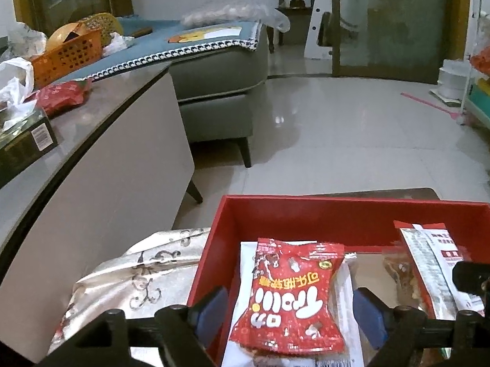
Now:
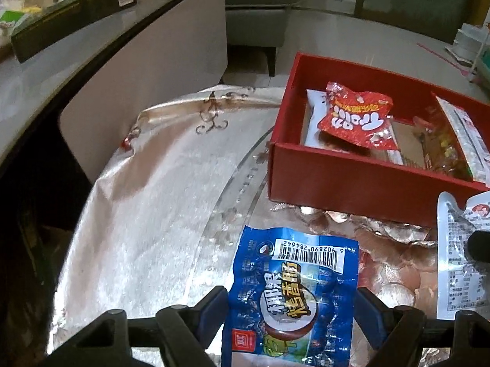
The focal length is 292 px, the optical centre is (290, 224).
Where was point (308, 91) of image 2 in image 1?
[242, 245]
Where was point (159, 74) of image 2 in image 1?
[94, 224]
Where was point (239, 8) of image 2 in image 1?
[196, 100]
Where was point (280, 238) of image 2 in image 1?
out of view
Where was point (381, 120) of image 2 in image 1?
[320, 301]
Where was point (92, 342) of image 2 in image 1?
on the gripper
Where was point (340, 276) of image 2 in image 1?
out of view
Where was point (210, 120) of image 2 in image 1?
[143, 289]
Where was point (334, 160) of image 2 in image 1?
out of view
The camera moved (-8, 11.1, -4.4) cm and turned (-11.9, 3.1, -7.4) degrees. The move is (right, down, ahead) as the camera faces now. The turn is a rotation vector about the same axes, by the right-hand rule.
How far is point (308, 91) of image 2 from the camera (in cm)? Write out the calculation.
In image 1: (242, 245)
Lens distortion: too large to triangulate
Estimated depth ≈ 31.1 cm
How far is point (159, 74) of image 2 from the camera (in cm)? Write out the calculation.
In image 1: (94, 224)
Lens distortion: too large to triangulate
Estimated depth ≈ 33.4 cm
